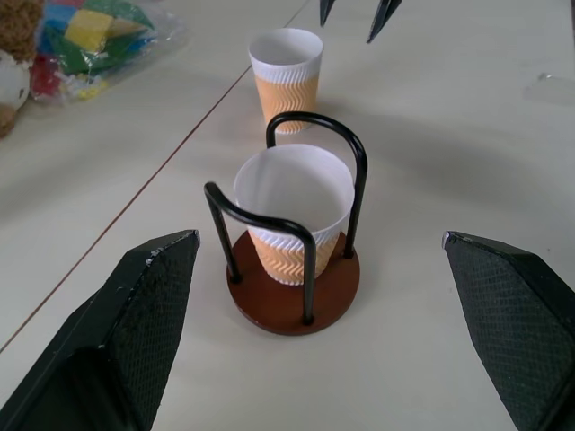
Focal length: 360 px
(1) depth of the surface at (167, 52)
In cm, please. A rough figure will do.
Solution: About 47 cm.
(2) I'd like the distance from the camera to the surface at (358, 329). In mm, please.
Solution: About 242 mm.
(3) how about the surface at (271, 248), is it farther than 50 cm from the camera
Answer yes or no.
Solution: No.
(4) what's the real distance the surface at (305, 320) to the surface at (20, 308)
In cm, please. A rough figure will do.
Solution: About 21 cm.
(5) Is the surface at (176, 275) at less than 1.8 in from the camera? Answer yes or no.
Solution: No.
